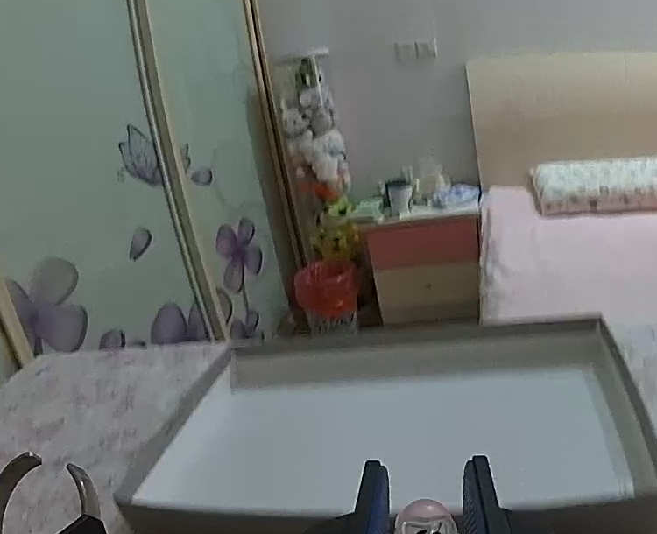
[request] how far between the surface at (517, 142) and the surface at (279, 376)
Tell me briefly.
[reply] Roughly 1.94 m in a straight line.
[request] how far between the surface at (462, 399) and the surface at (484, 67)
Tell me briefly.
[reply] Roughly 2.01 m in a straight line.
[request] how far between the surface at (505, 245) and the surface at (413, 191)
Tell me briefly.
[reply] Roughly 0.70 m in a straight line.
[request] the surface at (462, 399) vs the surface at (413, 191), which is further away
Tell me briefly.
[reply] Probably the surface at (413, 191).
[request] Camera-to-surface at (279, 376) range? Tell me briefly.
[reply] That's 0.47 m.
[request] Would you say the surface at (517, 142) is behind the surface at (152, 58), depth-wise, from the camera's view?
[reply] Yes
